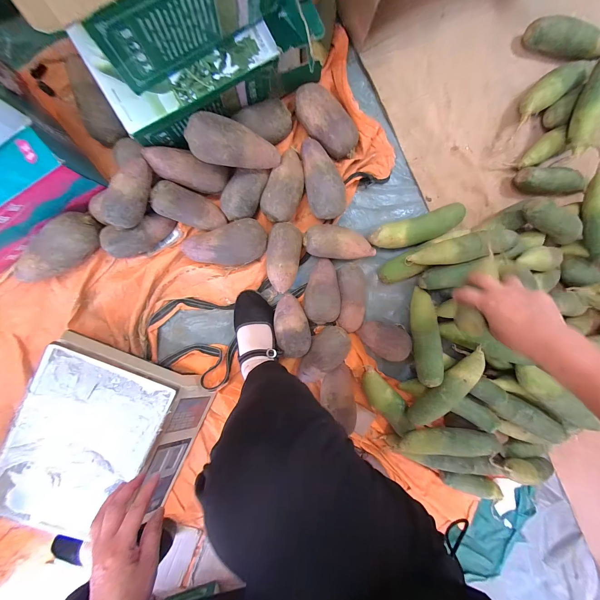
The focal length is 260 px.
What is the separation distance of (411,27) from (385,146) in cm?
24.0

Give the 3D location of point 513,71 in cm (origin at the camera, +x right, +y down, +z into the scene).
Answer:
(47.7, -51.1, 58.8)

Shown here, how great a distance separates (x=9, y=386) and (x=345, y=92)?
0.927 m

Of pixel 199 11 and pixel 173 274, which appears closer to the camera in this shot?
pixel 199 11

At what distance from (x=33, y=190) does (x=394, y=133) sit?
0.680 m

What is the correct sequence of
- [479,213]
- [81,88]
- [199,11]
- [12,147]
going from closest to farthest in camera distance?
1. [199,11]
2. [12,147]
3. [81,88]
4. [479,213]

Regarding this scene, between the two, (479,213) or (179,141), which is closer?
(179,141)

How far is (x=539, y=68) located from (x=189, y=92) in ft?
2.504

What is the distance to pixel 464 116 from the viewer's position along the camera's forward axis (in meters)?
0.592

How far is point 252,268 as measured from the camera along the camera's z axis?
1.860 feet

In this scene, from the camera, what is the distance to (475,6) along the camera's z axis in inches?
22.13

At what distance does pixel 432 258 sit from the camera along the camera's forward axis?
1.772 ft

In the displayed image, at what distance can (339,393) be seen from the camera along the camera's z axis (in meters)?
0.567

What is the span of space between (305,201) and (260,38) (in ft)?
0.865

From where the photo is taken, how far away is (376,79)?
1.833 ft

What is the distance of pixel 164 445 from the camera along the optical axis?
53.4 cm

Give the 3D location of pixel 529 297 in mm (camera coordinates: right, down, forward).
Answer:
(289, -3, 330)

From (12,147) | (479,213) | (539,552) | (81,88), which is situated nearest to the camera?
(12,147)

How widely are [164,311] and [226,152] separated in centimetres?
34.3

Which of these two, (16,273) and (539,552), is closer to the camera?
(16,273)

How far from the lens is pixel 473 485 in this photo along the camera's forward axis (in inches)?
26.01

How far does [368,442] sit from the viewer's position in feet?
2.082

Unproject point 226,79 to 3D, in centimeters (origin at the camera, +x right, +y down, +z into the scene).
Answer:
(-11.6, -34.6, 41.3)
